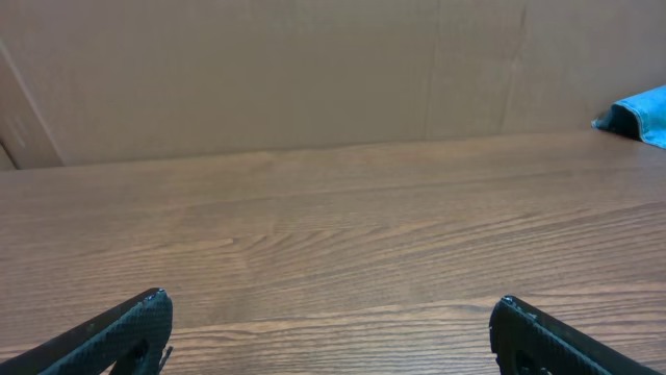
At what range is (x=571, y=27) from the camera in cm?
55.2

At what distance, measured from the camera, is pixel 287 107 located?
0.581 m

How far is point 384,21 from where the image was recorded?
0.524 metres

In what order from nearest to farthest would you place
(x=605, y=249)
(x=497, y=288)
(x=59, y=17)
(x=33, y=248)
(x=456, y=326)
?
(x=456, y=326)
(x=497, y=288)
(x=605, y=249)
(x=33, y=248)
(x=59, y=17)

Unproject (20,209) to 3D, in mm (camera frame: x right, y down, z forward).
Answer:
(-444, 30, 474)

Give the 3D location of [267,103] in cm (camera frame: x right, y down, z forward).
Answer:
(-11.2, -14.4, 57.4)

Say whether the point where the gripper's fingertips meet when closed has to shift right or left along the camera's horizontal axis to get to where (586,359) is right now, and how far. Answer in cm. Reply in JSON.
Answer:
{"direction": "right", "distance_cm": 4.8}

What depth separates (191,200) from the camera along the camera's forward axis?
0.476 m

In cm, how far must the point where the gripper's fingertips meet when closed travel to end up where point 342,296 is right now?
23.0

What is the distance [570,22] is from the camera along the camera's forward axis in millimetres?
547

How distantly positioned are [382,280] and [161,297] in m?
0.265

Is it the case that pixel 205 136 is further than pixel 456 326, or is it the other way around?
pixel 205 136

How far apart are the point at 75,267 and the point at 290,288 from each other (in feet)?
0.801

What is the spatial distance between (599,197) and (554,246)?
0.146 metres

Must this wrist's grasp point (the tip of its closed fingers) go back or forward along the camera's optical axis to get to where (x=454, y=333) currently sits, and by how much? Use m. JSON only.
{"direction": "forward", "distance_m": 0.181}

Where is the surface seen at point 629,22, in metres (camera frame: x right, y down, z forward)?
(0.490, -0.275, 0.556)

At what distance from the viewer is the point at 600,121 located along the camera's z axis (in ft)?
2.098

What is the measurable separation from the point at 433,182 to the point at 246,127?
0.330 metres

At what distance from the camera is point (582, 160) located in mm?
531

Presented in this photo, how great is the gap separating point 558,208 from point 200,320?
0.429m

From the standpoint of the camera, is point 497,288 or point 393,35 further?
point 393,35

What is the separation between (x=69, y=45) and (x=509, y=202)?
674 millimetres

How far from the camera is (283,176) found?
528 millimetres

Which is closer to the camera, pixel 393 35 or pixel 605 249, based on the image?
pixel 605 249

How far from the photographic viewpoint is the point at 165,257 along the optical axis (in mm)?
373

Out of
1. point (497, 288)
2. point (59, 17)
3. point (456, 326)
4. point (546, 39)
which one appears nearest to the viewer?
point (456, 326)

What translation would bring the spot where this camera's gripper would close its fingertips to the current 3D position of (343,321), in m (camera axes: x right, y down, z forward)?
(0.010, 0.081, 0.196)
